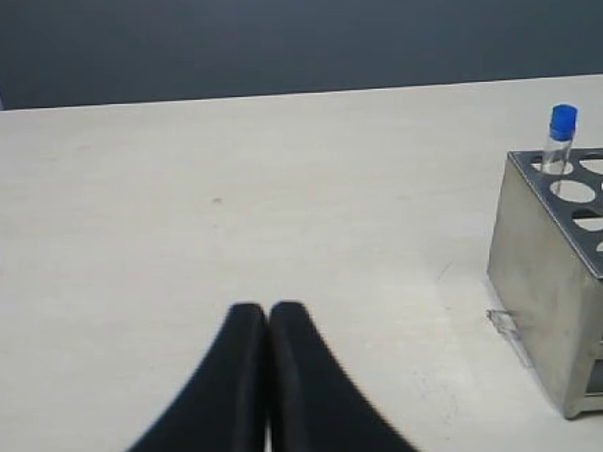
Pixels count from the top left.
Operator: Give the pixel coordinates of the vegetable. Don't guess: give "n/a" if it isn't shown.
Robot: n/a
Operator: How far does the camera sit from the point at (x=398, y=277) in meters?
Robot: About 0.449 m.
